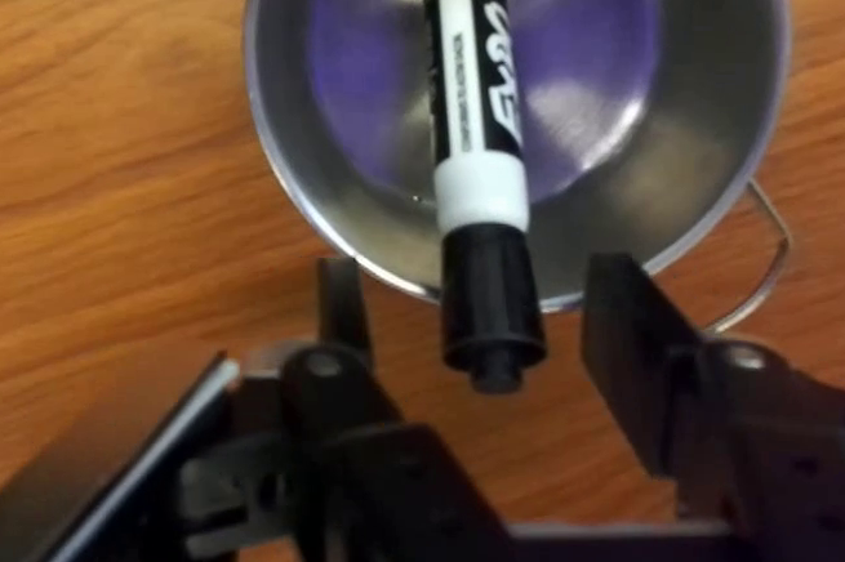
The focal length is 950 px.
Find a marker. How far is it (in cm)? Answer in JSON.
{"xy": [492, 304], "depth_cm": 14.6}
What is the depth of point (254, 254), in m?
0.255
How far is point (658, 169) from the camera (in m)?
0.197
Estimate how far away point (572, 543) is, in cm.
8.7
